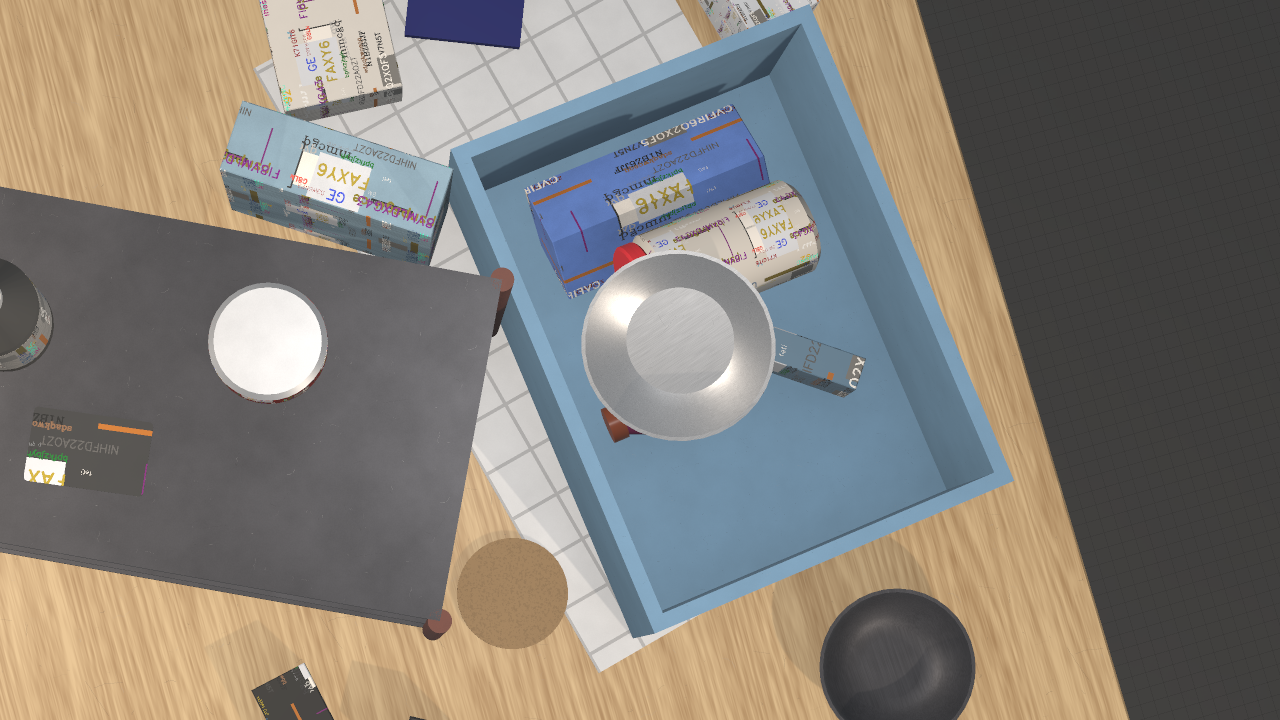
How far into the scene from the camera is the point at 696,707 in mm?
2744

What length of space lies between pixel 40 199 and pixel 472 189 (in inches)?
13.09

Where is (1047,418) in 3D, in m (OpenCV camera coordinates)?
(0.432, 0.062, 3.548)

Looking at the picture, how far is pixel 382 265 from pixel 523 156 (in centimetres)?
26.5

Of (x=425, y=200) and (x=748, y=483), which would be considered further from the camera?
(x=748, y=483)

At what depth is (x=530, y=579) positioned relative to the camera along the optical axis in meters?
2.739

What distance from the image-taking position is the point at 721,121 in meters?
2.725

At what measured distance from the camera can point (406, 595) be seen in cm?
241.4

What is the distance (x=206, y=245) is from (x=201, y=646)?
0.431 m

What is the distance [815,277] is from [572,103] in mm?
323

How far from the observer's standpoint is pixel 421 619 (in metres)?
2.566

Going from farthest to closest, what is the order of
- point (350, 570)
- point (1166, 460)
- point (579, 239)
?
1. point (1166, 460)
2. point (579, 239)
3. point (350, 570)

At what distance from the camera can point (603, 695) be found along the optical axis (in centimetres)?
273.9

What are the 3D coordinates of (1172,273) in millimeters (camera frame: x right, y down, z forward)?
(569, -92, 3574)

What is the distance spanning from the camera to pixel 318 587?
240.9cm

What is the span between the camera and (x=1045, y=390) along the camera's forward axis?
3551 millimetres

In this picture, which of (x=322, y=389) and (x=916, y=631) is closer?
(x=322, y=389)

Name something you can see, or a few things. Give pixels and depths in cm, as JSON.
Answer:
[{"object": "coaster", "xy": [512, 593], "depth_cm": 273.7}, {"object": "box", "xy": [641, 193], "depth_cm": 268.9}]
